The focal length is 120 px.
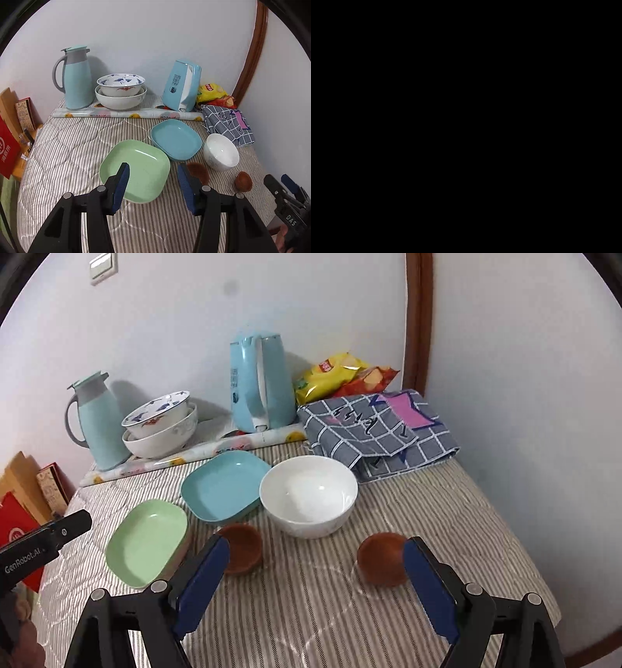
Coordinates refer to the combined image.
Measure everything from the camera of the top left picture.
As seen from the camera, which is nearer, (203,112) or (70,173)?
(70,173)

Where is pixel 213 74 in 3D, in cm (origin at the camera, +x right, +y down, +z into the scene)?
(31.8, -32.3, 51.5)

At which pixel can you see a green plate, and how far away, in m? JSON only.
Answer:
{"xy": [136, 169], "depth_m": 0.269}

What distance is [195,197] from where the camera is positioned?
69 millimetres

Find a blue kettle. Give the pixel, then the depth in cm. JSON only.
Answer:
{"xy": [180, 85], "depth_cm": 39.9}

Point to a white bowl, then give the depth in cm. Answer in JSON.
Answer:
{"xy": [221, 151], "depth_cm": 33.1}

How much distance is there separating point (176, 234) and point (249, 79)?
810 millimetres

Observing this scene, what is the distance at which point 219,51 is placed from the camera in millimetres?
420

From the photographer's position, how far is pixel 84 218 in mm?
170

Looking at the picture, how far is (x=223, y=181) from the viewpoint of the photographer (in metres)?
0.286

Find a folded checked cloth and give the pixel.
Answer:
[227,124]

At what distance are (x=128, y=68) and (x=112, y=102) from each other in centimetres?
21.2

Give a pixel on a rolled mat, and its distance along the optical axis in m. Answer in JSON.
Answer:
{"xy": [128, 114], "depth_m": 0.389}

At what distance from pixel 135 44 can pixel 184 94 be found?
0.944ft

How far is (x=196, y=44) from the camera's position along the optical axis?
1.311 ft

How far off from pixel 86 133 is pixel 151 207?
27.4 centimetres

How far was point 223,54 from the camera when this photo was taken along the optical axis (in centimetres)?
43.0

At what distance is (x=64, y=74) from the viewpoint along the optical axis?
28.7 centimetres

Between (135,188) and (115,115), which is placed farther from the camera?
(115,115)

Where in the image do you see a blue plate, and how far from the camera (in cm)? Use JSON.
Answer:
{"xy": [176, 139], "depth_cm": 36.2}

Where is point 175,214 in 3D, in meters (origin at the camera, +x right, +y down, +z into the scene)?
(0.048, 0.171, 0.215)

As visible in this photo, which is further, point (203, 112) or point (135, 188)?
point (203, 112)

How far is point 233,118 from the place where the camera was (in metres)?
0.433
